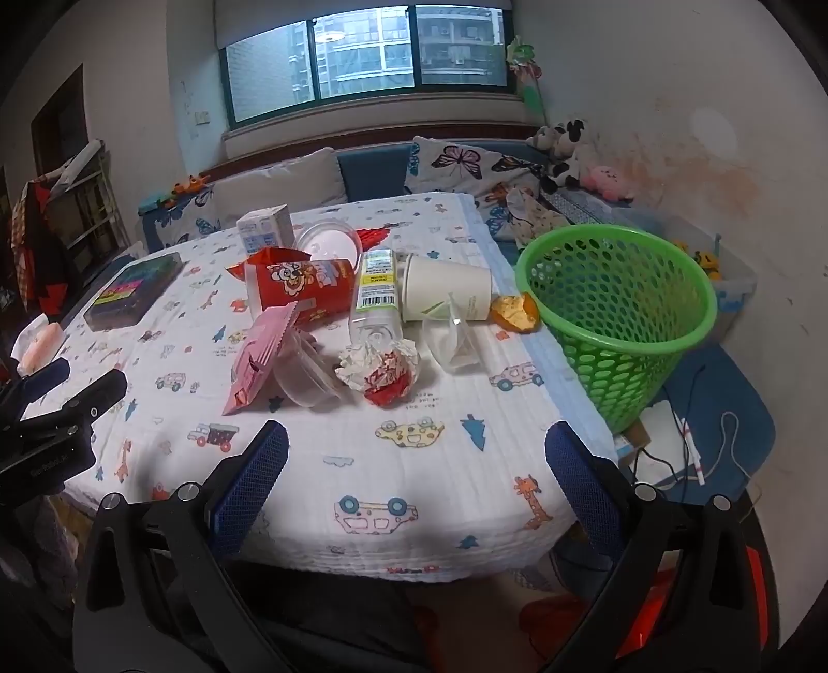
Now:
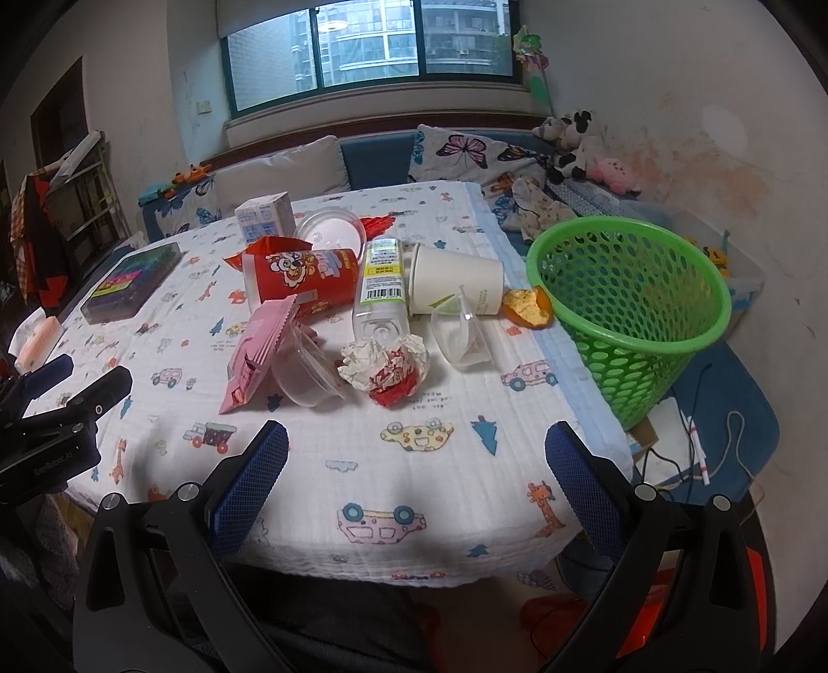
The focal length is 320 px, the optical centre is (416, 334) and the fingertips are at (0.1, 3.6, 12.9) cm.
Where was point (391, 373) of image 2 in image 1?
[385, 374]
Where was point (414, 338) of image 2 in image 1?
[406, 342]
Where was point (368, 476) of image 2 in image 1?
[363, 471]
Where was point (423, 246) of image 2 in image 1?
[416, 256]
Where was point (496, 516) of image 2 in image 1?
[485, 508]
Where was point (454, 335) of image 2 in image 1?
[445, 340]
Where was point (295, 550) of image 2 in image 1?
[294, 542]
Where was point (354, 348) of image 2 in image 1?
[350, 351]
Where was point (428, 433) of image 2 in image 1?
[420, 430]
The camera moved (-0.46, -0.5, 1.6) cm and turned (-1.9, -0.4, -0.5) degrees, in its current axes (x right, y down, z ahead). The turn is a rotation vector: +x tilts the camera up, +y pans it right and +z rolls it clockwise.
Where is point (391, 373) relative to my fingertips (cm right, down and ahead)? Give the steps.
Match in image 1: (385, 374)
Lens distortion: small
Without the rotation = (385, 374) rotated by (1.9, 0.4, 0.5) degrees = (387, 363)
Parallax in y = 363 - 373 = -10 px
Pixels from centre = 363 - 334 = 29 px
Depth = (focal length × move down - pixels from centre × move ahead) / parallax = (320 × (-0.5) - 29 × 1.6) / (-10) = (-160 - 46.4) / (-10) = -206.4 / (-10) = 20.6 cm
Right of the camera = (x - centre x) × depth / focal length = (391 - 416) × 20.6 / 320 = -1.6 cm
Down from the camera = (y - centre y) × depth / focal length = (373 - 334) × 20.6 / 320 = 2.5 cm
From the fingertips = (right, down, depth) - fingertips = (-1.6, 2.5, 20.6) - (0.1, 3.6, 12.9) = (-1.7, -1.1, 7.7) cm
Between the fingers? no
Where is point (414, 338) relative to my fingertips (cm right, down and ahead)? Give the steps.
Match in image 1: (406, 342)
Lens distortion: small
Without the rotation = (406, 342) rotated by (1.9, 0.4, 0.5) degrees = (408, 331)
Parallax in y = 331 - 338 = -7 px, too small to triangulate
Depth ≈ 23.2 cm
Right of the camera = (x - centre x) × depth / focal length = (414 - 416) × 23.2 / 320 = -0.1 cm
Down from the camera = (y - centre y) × depth / focal length = (338 - 334) × 23.2 / 320 = 0.3 cm
From the fingertips = (right, down, depth) - fingertips = (-0.1, 0.3, 23.2) - (0.1, 3.6, 12.9) = (-0.2, -3.3, 10.3) cm
Between the fingers? no
